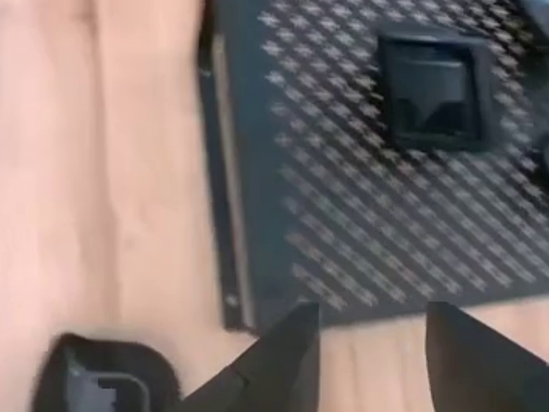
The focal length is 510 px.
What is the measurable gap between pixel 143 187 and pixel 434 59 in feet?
0.698

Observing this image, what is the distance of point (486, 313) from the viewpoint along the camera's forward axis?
40.3cm

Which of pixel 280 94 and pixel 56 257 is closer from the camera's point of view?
pixel 280 94

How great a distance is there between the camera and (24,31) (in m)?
0.374

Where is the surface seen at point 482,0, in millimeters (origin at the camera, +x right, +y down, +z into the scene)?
(126, -124, 299)

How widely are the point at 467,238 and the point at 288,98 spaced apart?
11.8cm

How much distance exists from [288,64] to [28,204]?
0.201 metres

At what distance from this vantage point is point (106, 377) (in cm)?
31.5

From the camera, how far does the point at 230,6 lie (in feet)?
0.853

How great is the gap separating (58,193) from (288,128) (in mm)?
183

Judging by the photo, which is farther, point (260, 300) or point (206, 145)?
point (206, 145)

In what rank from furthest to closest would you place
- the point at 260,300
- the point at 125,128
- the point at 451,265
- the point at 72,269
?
the point at 125,128
the point at 72,269
the point at 451,265
the point at 260,300

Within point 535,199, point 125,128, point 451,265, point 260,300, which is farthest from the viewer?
point 125,128

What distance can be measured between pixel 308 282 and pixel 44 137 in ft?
0.736

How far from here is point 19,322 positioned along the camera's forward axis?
0.330 metres

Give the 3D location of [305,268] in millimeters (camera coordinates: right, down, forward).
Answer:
(15, 29, 237)

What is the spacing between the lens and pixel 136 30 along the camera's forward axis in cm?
39.2

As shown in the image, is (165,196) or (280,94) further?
(165,196)

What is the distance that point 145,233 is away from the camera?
1.177 feet

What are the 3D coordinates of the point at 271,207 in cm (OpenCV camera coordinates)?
(-0.1, 0.1, 24.0)

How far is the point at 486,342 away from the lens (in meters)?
0.079

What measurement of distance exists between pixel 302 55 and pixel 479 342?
0.688 ft

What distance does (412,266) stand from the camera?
25.0 cm
